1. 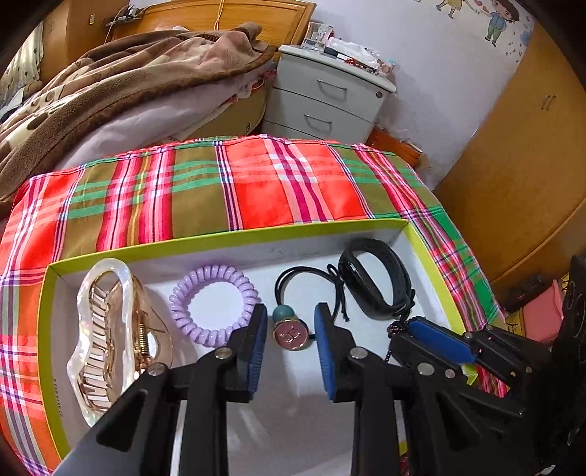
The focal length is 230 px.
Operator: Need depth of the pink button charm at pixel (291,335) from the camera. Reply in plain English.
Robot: It's roughly 12.3 cm from the lens.
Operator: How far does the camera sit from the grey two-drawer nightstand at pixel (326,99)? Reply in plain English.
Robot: Approximately 62.6 cm.
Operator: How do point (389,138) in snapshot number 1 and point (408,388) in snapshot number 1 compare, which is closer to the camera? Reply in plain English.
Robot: Point (408,388) in snapshot number 1, I think.
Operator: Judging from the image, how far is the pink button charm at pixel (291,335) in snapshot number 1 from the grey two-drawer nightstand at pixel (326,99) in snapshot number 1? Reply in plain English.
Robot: That's roughly 76.3 cm.
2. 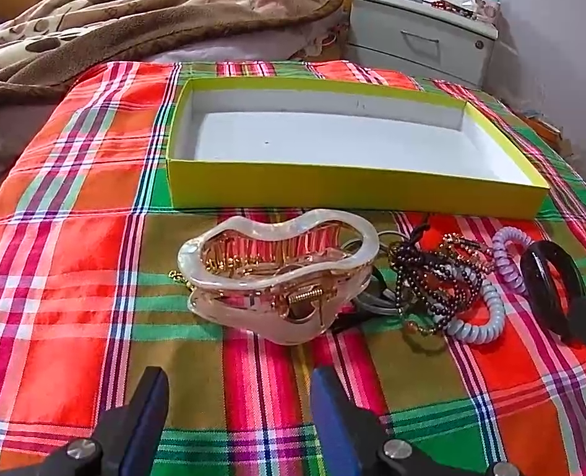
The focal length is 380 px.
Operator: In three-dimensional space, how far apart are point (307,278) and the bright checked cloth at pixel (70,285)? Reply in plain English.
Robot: Around 11.8 cm, point to point.
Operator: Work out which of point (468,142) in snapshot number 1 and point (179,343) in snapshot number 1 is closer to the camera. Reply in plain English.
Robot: Point (179,343) in snapshot number 1 is closer to the camera.
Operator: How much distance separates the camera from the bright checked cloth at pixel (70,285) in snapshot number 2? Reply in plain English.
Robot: The depth is 16.7 cm.
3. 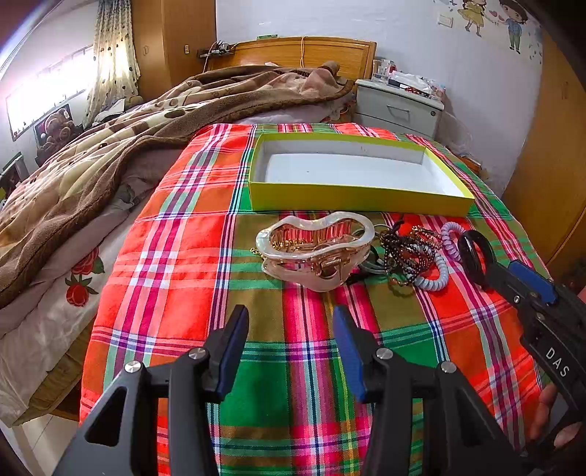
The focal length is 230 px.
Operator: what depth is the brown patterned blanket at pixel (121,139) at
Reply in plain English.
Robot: The camera is 57.0 cm from the brown patterned blanket at pixel (121,139).
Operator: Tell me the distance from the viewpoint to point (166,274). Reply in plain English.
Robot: The camera is 17.1 cm from point (166,274).
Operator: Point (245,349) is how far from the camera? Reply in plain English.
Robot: Looks like 13.4 cm.
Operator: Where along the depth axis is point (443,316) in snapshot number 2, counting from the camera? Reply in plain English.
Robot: Maybe 17.1 cm.
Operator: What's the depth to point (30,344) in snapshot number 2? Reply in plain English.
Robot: Close to 13.9 cm.
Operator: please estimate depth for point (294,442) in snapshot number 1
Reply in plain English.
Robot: I'd say 9.5 cm.
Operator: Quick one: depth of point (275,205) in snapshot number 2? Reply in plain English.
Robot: Its depth is about 23.0 cm.
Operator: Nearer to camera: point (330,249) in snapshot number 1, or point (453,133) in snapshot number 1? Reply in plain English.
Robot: Pretty sure it's point (330,249) in snapshot number 1.
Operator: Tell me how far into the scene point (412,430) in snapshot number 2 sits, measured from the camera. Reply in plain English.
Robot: I'd estimate 13.7 cm.
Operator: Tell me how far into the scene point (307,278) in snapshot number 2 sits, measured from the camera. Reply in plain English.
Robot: Looks like 15.4 cm.
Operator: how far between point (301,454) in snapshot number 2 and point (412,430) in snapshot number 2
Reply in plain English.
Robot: roughly 4.8 cm
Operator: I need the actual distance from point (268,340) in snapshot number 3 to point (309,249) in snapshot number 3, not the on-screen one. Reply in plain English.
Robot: Somewhere around 6.8 cm.
